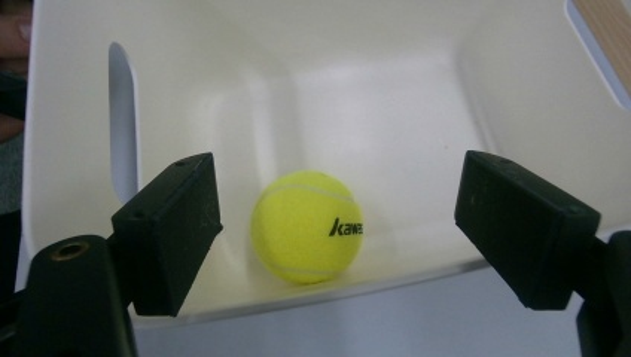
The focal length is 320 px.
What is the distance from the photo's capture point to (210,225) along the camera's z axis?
90 mm

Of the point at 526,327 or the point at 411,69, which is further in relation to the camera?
the point at 411,69

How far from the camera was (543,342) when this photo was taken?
0.214 m

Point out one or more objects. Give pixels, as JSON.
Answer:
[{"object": "yellow tennis ball", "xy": [308, 226]}]

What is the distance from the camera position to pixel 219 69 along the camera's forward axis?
0.241m

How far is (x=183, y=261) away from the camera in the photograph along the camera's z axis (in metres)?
0.075

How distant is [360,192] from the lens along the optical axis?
0.244 meters

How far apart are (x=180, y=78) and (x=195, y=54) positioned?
2.0cm

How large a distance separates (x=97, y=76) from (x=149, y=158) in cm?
4.5

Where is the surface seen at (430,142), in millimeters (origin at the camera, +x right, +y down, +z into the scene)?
(93, -29, 259)

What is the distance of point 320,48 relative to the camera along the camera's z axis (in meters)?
0.257

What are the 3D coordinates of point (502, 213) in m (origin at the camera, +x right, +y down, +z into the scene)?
(0.050, 0.009, 0.085)

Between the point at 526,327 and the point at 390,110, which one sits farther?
the point at 390,110

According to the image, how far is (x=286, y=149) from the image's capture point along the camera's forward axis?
0.253m

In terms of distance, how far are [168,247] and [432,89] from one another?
261 mm

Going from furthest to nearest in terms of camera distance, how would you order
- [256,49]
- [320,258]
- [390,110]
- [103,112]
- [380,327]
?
[390,110] > [256,49] > [380,327] > [320,258] > [103,112]

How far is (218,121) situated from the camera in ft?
0.819

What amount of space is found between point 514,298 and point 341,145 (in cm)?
16.4
